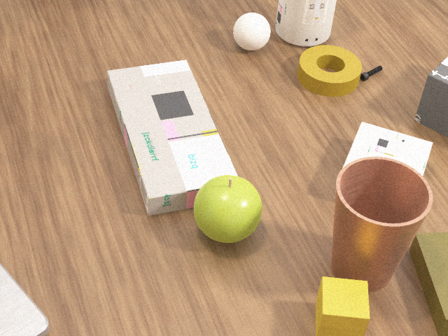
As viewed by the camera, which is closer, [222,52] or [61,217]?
[61,217]

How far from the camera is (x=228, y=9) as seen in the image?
96.1 centimetres

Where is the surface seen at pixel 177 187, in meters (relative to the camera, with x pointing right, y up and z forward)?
(-0.042, -0.018, 0.705)

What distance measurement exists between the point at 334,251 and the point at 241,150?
170 mm

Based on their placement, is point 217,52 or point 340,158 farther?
point 217,52

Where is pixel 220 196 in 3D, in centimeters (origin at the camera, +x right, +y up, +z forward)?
(-0.3, -2.4, 66.0)

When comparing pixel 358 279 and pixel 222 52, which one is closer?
pixel 358 279

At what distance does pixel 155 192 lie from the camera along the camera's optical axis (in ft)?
2.295

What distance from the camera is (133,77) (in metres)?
0.816

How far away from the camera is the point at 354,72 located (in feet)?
2.798

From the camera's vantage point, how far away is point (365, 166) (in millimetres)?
641

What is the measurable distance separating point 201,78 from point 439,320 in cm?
37.7

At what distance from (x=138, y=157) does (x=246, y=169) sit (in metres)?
0.107

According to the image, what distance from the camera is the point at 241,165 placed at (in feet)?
2.511

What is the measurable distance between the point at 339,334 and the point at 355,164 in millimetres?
137

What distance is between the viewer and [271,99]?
0.841m

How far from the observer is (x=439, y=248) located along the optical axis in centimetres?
67.2
